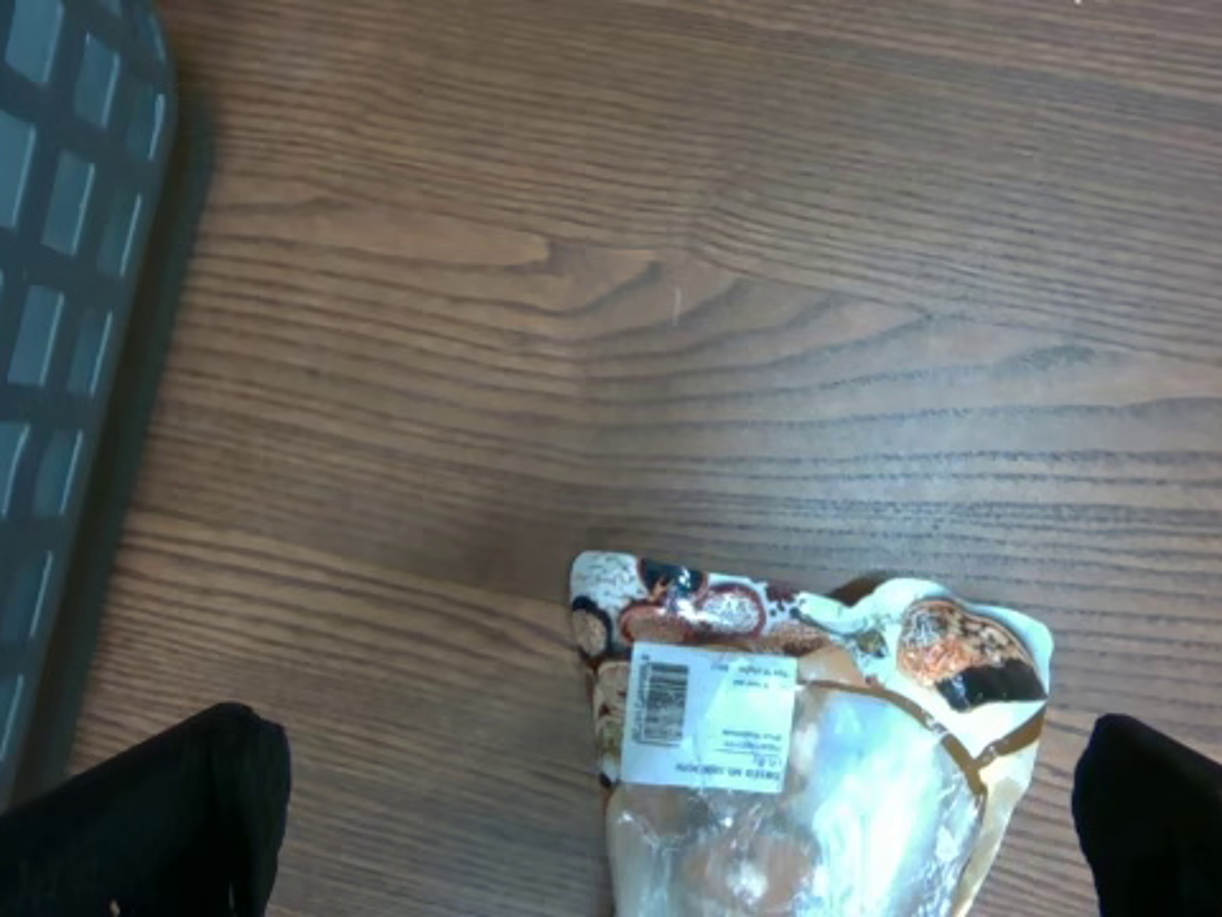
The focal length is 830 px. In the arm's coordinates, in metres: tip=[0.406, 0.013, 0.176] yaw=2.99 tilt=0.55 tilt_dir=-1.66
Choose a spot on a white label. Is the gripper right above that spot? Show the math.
White label: pixel (709, 699)
Spot straight below the gripper: (690, 621)
Gap right in the image ≈ 0.005 m
Gap up in the image ≈ -0.021 m
Image right, in the arm's axes = (cos(yaw), sin(yaw)) = (cos(2.99), sin(2.99)) = (-0.989, 0.151)
Image up, in the arm's axes = (-sin(yaw), cos(yaw)) = (-0.151, -0.989)
Move = gap right * image right + gap up * image up = 0.005 * (-0.989, 0.151) + (-0.021) * (-0.151, -0.989) = (-0.002, 0.022) m
Goal = tip + move = (0.406, 0.013) + (-0.002, 0.022) = (0.404, 0.035) m
Length of the move = sqrt((-0.002)^2 + 0.022^2) = 0.022 m
Lined up (within 0.02 m)? 0.022 >= 0.02, so no
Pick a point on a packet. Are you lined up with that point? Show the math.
Packet: pixel (815, 724)
Spot straight below the gripper: (690, 621)
Gap right in the image ≈ 0.038 m
Gap up in the image ≈ -0.031 m
Image right, in the arm's axes = (cos(yaw), sin(yaw)) = (cos(2.99), sin(2.99)) = (-0.989, 0.151)
Image up, in the arm's axes = (-sin(yaw), cos(yaw)) = (-0.151, -0.989)
Move = gap right * image right + gap up * image up = 0.038 * (-0.989, 0.151) + (-0.031) * (-0.151, -0.989) = (-0.033, 0.036) m
Goal = tip + move = (0.406, 0.013) + (-0.033, 0.036) = (0.373, 0.049) m
Length of the move = sqrt((-0.033)^2 + 0.036^2) = 0.049 m
Lined up (within 0.02 m)? 0.049 >= 0.02, so no
